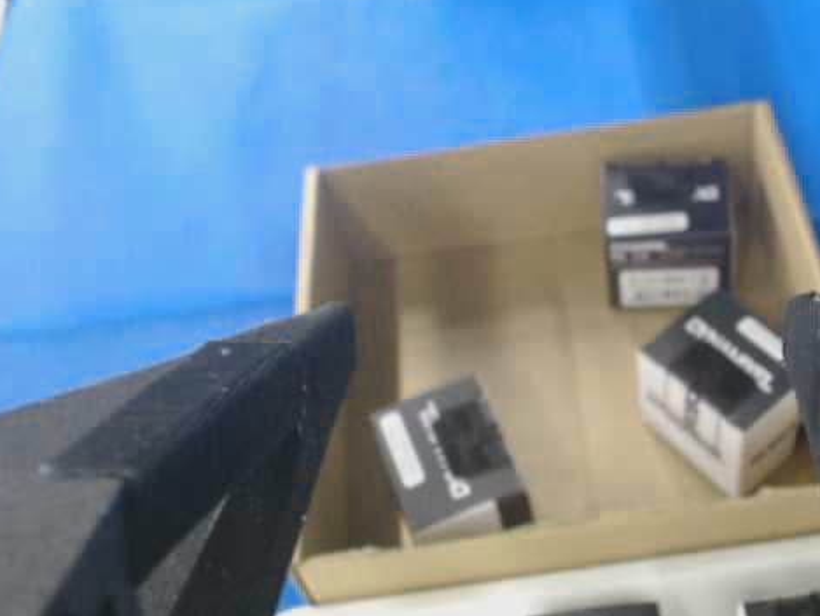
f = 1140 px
### 10 cm of clearance, enough for the black box at (667, 212)? True or false?
true

### Compute the depth of the black box at (667, 212) in camera coordinates. I need it in centimeters. Answer in a sentence.
It's about 51.2 cm away.

